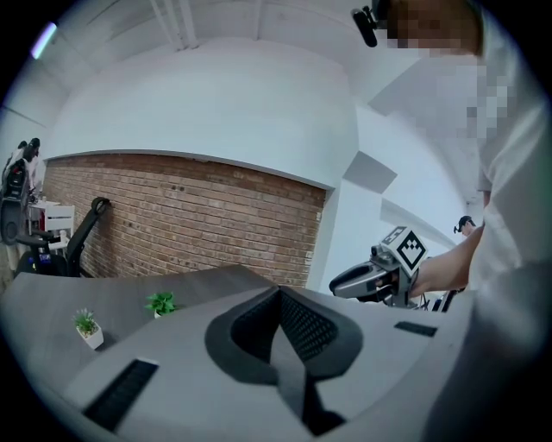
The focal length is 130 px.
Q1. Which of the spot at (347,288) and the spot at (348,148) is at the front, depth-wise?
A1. spot at (347,288)

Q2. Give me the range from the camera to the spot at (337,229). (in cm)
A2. 80.3

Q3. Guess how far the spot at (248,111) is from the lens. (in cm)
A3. 73.4

